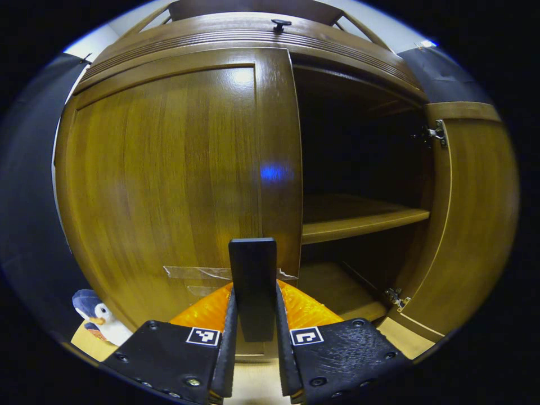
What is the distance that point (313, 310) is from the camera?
94mm

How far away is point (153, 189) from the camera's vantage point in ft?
0.44

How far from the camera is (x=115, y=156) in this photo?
0.12 m

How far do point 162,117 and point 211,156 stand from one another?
64 millimetres

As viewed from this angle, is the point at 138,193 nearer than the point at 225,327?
No

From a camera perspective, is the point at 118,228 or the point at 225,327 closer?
the point at 225,327

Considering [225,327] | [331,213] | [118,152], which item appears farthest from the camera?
[331,213]

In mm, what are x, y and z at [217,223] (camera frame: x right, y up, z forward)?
(-45, -21, 148)

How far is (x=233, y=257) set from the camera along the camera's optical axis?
0.406 feet

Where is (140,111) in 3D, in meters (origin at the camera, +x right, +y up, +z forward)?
(-0.117, 0.097, 0.113)

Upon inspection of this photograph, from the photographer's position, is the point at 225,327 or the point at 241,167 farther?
the point at 241,167

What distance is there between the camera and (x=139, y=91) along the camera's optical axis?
10.6 cm

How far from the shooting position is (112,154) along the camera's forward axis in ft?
0.38

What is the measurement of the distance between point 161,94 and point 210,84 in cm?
4.7

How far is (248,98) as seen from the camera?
0.419 ft

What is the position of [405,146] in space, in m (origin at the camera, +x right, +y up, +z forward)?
(0.254, 0.118, 0.249)

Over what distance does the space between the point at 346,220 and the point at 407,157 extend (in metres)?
0.20

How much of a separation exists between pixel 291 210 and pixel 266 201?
2.3 cm

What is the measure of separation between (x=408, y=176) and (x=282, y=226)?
27.6 cm

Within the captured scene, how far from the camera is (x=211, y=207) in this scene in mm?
145

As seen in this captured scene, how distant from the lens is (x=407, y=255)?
0.875ft

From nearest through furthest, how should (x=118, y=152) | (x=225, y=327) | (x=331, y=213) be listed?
(x=225, y=327) → (x=118, y=152) → (x=331, y=213)

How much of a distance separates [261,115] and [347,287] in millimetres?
487
